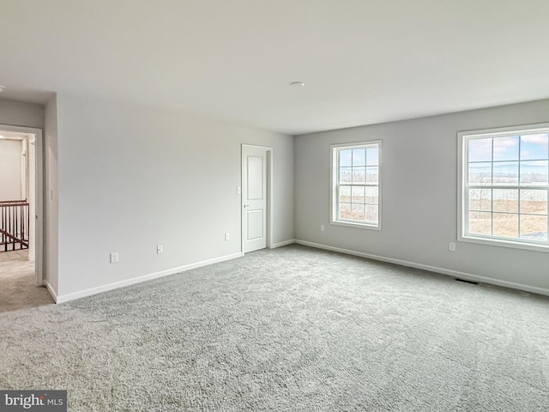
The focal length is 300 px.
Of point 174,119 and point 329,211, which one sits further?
point 329,211

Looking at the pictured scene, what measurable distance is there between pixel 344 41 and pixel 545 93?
9.59ft

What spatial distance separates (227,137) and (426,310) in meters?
3.90

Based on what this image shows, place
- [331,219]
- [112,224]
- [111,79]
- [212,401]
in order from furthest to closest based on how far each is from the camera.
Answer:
[331,219] > [112,224] > [111,79] > [212,401]

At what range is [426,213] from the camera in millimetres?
4695

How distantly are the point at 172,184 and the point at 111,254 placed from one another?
126 cm

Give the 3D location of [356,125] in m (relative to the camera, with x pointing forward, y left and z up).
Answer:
(5.39, -1.48, 1.45)

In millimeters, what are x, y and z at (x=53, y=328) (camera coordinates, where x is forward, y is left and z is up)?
(2826, 2094, -1159)

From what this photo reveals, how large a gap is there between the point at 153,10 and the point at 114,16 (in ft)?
0.86

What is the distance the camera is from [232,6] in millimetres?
1738

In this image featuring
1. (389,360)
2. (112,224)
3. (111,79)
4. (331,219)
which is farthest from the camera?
(331,219)

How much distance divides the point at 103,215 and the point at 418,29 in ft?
12.5

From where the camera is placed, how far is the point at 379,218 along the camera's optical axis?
525cm

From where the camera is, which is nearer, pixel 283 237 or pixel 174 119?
pixel 174 119

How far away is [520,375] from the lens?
2158 millimetres

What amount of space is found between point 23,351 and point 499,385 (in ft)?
11.8

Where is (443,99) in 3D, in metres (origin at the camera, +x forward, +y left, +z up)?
(3.68, -2.09, 1.31)

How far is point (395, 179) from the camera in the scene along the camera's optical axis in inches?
198

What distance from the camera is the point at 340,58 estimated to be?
2.46m

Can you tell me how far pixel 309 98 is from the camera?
362cm

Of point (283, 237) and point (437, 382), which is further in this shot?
point (283, 237)

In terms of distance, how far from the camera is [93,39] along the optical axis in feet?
6.95

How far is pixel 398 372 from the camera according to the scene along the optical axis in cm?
218
